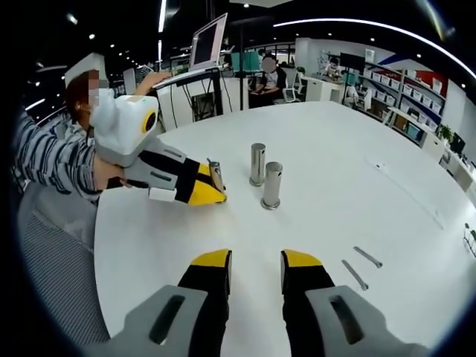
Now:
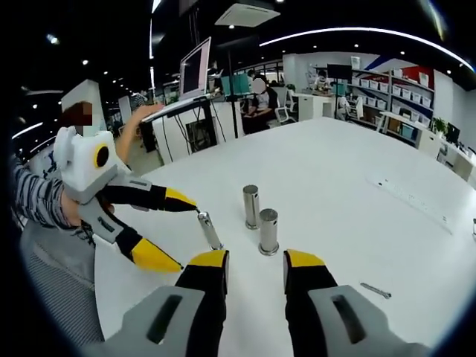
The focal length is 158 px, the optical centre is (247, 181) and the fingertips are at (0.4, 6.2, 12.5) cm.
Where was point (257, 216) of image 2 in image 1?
[262, 171]
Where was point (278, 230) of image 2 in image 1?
[280, 186]
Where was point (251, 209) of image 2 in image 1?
[257, 166]
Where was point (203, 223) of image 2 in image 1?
[213, 170]
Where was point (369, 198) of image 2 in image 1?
[366, 177]
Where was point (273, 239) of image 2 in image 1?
[275, 193]
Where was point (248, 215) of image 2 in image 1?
[253, 172]
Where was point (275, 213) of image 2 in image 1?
[280, 166]
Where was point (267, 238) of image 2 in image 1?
[270, 192]
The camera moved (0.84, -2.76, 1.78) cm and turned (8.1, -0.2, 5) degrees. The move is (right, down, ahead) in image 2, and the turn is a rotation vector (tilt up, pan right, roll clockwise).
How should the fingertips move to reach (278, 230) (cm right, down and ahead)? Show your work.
Match in image 1: (280, 186)
Lens distortion: too large to triangulate
Estimated depth: about 21.3 cm
Right of the camera: about 4.4 cm
Down from the camera: about 7.0 cm
Offset = (right, down, depth) - fingertips = (4.4, 7.0, 21.3) - (0.4, 6.2, 12.5) = (4.0, 0.8, 8.8) cm
Would the fingertips close on that exact spot? no
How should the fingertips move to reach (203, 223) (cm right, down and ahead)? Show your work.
Match in image 1: (213, 170)
Lens distortion: small
With the camera's turn undone = (213, 170) rotated by (-8.1, 0.2, -5) degrees = (214, 195)
Parallax in y = 195 - 223 = -28 px
Pixels from centre = 195 - 181 = 14 px
Depth = (focal length * move down - pixels from centre * move ahead) / parallax = (158 * (-2.76) - 14 * 1.78) / (-28) = (-436.08 - 24.92) / (-28) = -461 / (-28) = 16.5 cm
Right of the camera: about -4.9 cm
Down from the camera: about 4.6 cm
Offset = (right, down, depth) - fingertips = (-4.9, 4.6, 16.5) - (0.4, 6.2, 12.5) = (-5.3, -1.6, 4.0) cm
Would the fingertips close on that exact spot? no
